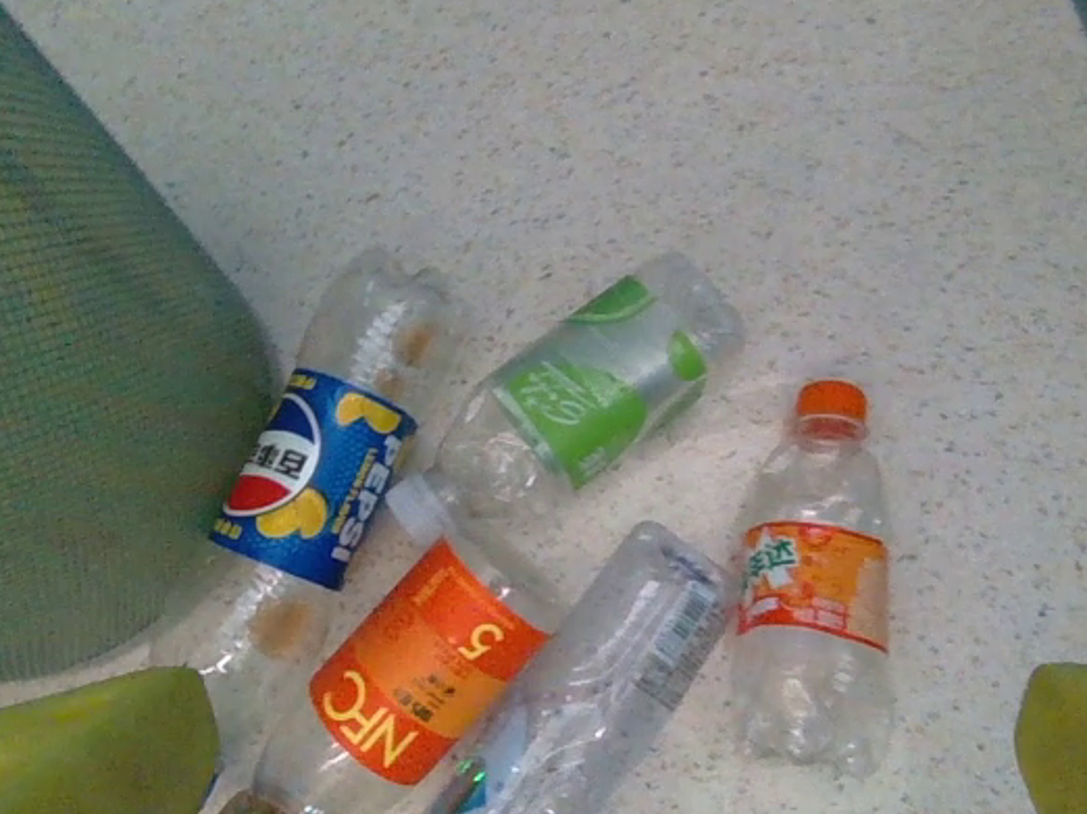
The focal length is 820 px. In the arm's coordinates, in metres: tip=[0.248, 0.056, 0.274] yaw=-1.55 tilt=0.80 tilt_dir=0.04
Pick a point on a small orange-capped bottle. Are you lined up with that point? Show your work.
Small orange-capped bottle: at (817, 594)
Where the gripper would land if it went straight down: (624, 701)
Error right in the picture ≈ 0.072 m
Error up in the picture ≈ 0.037 m
Picture right, in the arm's axes = (cos(yaw), sin(yaw)) = (cos(-1.55), sin(-1.55)) = (0.021, -1.000)
Picture up, in the arm's axes = (-sin(yaw), cos(yaw)) = (1.000, 0.021)
Move = error right * picture right + error up * picture up = 0.072 * (0.021, -1.000) + 0.037 * (1.000, 0.021) = (0.039, -0.071) m
New position = tip + move = (0.248, 0.056) + (0.039, -0.071) = (0.287, -0.015) m
Length of the move = sqrt(0.039^2 + (-0.071)^2) = 0.081 m
Lined up (within 0.02 m)? 0.081 >= 0.02, so no
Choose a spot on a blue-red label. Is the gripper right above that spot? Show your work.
Blue-red label: at (317, 481)
Where the gripper would land if it went straight down: (624, 701)
Error right in the picture ≈ -0.117 m
Error up in the picture ≈ 0.081 m
Picture right, in the arm's axes = (cos(yaw), sin(yaw)) = (cos(-1.55), sin(-1.55)) = (0.021, -1.000)
Picture up, in the arm's axes = (-sin(yaw), cos(yaw)) = (1.000, 0.021)
Move = error right * picture right + error up * picture up = -0.117 * (0.021, -1.000) + 0.081 * (1.000, 0.021) = (0.079, 0.119) m
New position = tip + move = (0.248, 0.056) + (0.079, 0.119) = (0.327, 0.175) m
Length of the move = sqrt(0.079^2 + 0.119^2) = 0.143 m
Lined up (within 0.02 m)? 0.143 >= 0.02, so no
